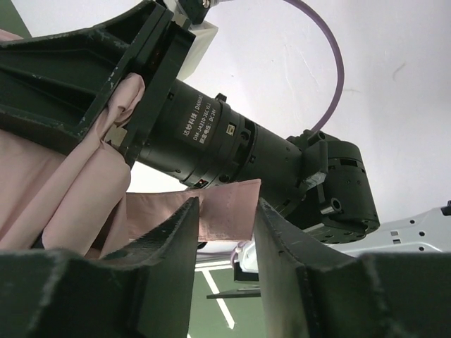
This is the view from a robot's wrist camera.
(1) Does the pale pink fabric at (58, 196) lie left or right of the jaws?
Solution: left
